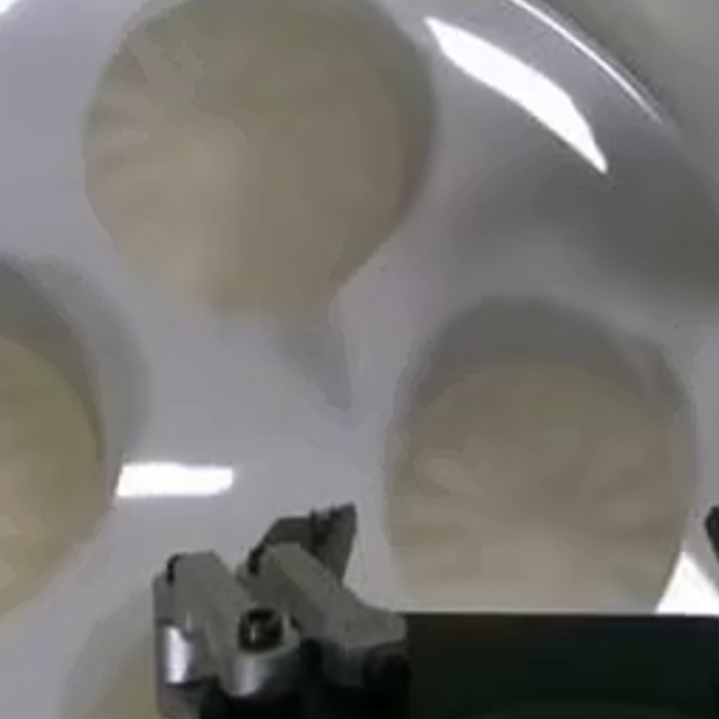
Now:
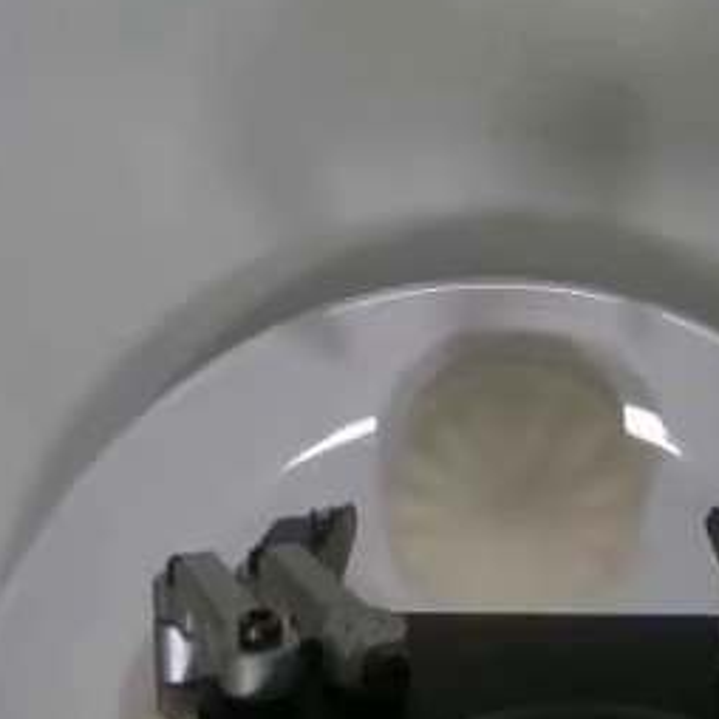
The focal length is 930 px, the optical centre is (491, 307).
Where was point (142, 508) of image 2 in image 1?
out of view
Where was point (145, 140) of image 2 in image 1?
out of view
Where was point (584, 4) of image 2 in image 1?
out of view
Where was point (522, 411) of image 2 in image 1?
[275, 80]
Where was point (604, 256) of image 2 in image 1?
out of view
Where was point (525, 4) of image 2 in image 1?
out of view
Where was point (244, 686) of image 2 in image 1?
on the gripper
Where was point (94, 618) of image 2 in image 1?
out of view
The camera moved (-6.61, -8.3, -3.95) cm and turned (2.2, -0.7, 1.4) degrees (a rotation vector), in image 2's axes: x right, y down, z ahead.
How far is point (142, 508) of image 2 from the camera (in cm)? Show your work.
Match in image 1: out of view, so can't triangulate
Depth by eye ≈ 27.9 cm
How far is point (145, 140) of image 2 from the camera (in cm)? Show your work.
Match in image 1: out of view, so can't triangulate
Depth by eye ≈ 29.9 cm
